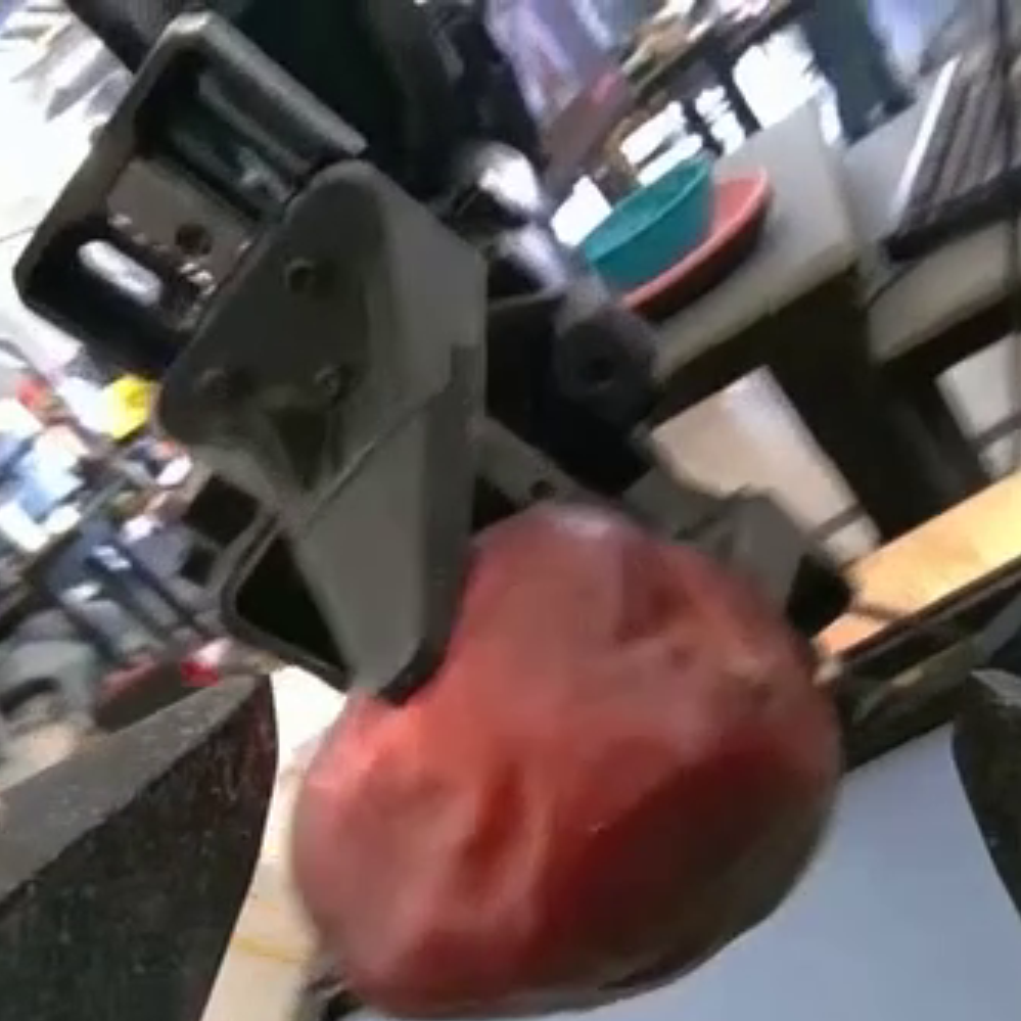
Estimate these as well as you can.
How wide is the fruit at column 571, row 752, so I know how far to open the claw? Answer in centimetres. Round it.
Close to 5 cm.
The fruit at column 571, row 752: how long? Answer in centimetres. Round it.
Roughly 7 cm.
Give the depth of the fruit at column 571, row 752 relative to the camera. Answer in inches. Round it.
I'd say 4 in.
